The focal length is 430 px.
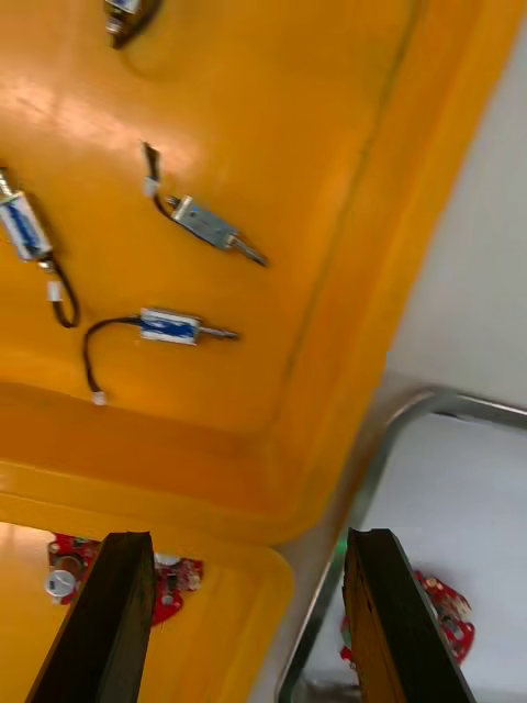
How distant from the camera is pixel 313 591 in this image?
284 mm

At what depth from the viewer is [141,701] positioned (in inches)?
11.88

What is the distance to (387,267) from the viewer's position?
6.96 inches

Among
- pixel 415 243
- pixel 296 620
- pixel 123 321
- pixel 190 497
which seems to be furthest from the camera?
pixel 296 620

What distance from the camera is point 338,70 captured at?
0.21m

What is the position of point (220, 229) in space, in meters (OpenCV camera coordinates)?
(-0.016, -0.055, 0.211)

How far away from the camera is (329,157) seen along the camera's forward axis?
8.84 inches

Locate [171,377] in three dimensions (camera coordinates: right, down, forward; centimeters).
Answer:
(-4.6, 2.1, 24.5)

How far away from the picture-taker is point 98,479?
0.614 ft

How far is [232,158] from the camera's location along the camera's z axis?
0.721ft

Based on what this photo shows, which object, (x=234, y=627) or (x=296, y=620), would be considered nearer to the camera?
(x=234, y=627)

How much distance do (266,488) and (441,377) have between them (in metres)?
0.13

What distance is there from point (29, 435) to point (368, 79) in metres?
0.24

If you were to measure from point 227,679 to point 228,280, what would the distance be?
212 millimetres

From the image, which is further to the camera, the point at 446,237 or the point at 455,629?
the point at 455,629

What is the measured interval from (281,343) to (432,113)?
0.13 meters

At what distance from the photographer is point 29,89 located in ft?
0.66

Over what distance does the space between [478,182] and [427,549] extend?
237 millimetres

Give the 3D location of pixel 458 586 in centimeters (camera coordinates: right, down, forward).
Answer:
(14.6, 17.4, 30.4)

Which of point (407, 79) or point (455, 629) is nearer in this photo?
point (407, 79)

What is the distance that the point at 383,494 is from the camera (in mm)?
277

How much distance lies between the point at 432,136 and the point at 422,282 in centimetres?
9.8

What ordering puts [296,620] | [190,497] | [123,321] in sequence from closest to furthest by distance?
[190,497] < [123,321] < [296,620]
